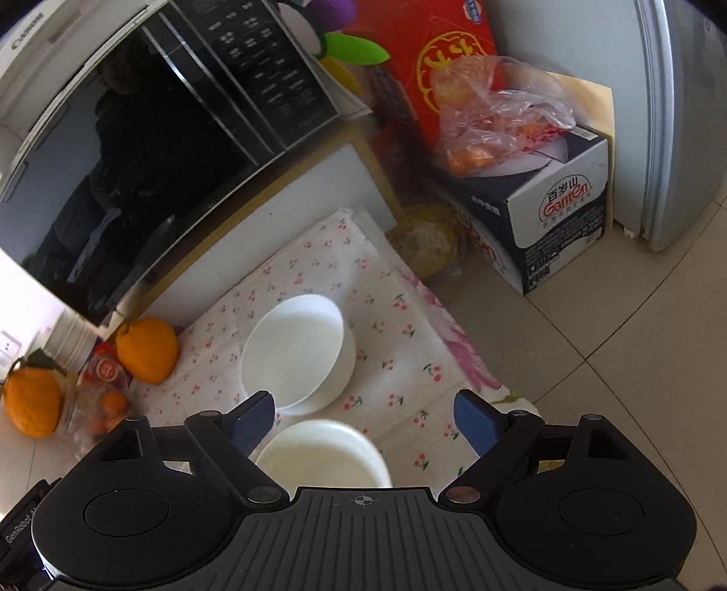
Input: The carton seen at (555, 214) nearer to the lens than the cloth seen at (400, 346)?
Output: No.
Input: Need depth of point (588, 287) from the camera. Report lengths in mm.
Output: Roughly 537 mm.
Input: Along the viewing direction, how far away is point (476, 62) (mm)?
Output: Roughly 395 mm.
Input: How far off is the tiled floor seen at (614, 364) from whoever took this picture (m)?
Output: Roughly 0.449 m.
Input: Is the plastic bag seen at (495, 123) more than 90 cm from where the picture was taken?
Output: No.
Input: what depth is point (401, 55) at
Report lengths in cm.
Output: Roughly 40.6 cm.
